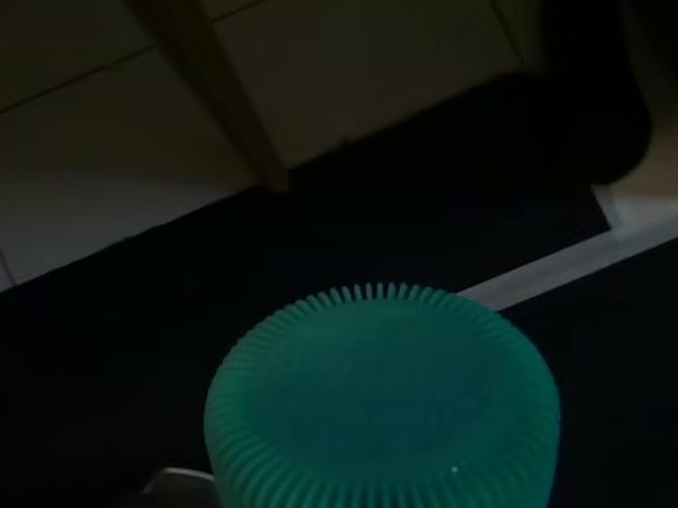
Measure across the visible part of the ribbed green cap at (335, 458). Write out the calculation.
Physical size ≈ 3.6 cm
Edges: (212, 458), (554, 458)
Apparent size = 554 − 212 = 342 px
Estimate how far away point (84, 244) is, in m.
0.63
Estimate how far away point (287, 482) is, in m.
0.06
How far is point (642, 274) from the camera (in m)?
0.59
